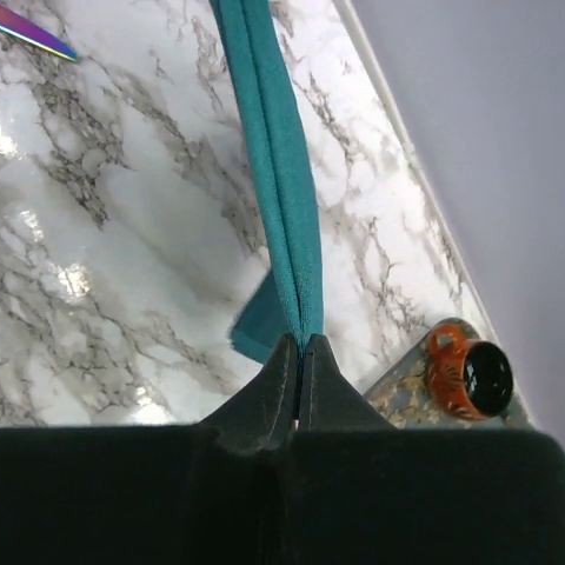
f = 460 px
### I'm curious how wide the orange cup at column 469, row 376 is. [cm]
8.4 cm

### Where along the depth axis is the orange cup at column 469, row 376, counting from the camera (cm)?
47.0 cm

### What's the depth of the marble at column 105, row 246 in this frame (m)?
0.365 m

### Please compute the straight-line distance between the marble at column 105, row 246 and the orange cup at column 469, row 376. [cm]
36.0 cm

